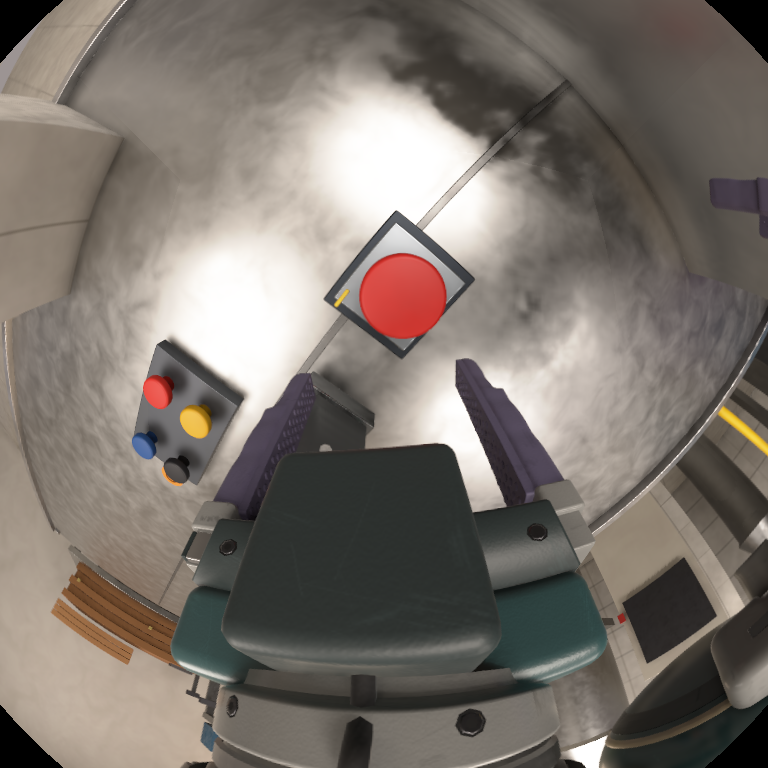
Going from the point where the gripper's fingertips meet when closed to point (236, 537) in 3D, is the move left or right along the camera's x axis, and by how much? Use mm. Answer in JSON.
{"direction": "left", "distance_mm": 34}

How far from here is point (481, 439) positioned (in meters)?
0.12

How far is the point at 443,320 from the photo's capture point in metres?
0.34

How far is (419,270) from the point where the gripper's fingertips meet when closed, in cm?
9.6

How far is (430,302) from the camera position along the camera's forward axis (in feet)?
0.73

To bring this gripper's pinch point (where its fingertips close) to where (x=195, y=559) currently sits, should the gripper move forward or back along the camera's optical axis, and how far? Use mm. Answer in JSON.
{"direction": "back", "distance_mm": 110}

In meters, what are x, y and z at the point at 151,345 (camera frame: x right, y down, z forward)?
(-0.344, -0.057, 0.351)

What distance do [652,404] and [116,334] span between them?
929 millimetres

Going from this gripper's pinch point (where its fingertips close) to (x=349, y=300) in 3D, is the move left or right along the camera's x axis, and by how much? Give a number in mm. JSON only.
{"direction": "left", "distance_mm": 32}

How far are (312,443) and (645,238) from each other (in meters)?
0.51

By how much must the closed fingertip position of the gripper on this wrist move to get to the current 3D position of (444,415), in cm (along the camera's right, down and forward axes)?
(8.2, 4.5, 23.3)

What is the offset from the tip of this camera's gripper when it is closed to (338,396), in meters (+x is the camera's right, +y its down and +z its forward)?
(-0.056, 0.018, 0.197)

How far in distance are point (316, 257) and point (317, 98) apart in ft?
0.65

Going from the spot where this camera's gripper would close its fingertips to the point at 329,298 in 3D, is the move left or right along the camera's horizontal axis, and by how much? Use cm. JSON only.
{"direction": "left", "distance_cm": 5.2}

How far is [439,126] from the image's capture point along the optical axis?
240 millimetres

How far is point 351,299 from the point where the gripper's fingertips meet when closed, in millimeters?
128

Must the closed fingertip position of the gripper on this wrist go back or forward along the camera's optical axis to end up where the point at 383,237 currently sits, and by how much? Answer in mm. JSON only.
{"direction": "forward", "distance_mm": 75}

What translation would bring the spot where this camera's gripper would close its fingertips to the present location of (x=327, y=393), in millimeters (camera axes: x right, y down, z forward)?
(-67, 14, 184)

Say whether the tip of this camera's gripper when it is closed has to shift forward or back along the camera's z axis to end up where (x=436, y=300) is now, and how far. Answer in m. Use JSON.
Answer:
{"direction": "forward", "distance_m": 0.053}

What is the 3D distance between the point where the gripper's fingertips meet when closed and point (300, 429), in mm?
56
